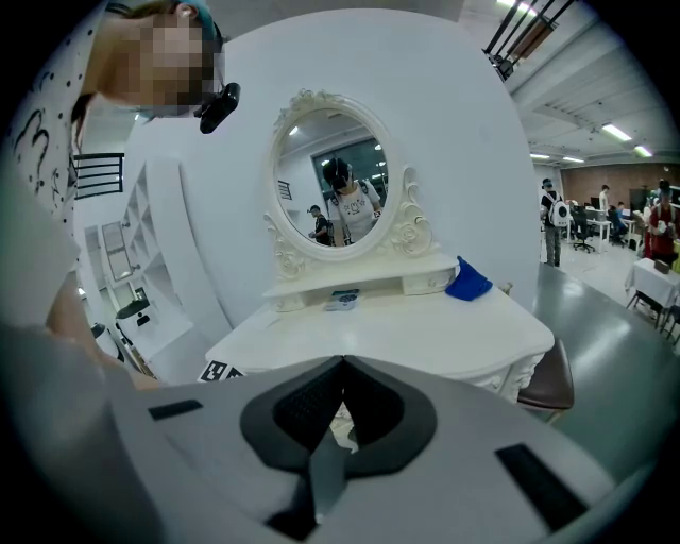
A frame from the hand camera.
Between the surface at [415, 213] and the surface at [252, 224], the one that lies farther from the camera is the surface at [252, 224].
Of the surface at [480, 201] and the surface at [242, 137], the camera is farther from the surface at [242, 137].
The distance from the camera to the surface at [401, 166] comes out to 47 cm.
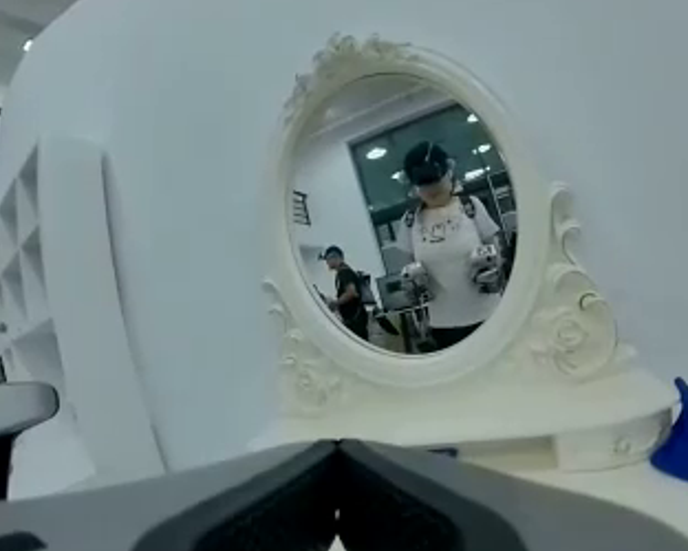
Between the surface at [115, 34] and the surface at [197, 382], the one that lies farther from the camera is the surface at [115, 34].
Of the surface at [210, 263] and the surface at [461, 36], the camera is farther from the surface at [210, 263].
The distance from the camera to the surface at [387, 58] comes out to 58 cm.
